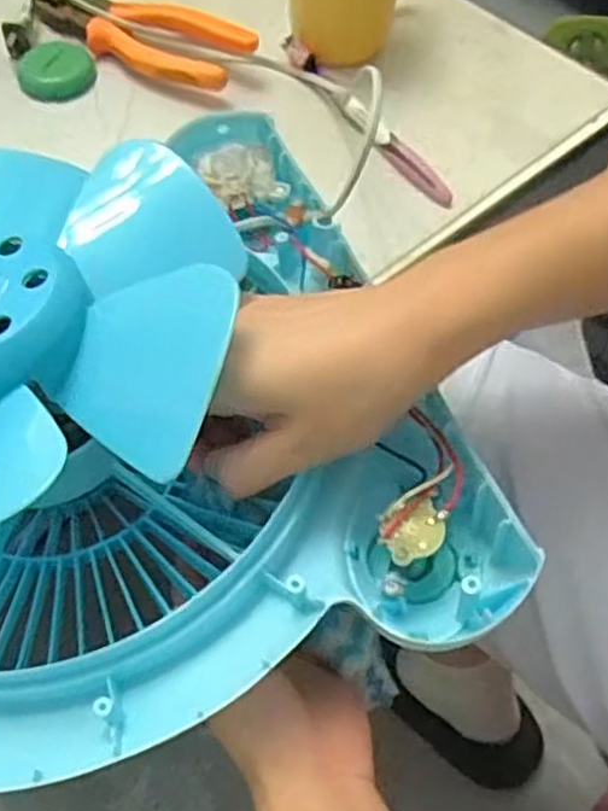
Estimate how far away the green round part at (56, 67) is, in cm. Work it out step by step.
Endpoints: (15, 71), (97, 71)
Physical size: about 6.2 cm
Size in pixels = 97 - 15 = 82 px
Focal length: about 790 px
Depth = focal length * physical size / size in pixels = 790 * 6.2 / 82 = 59.7 cm
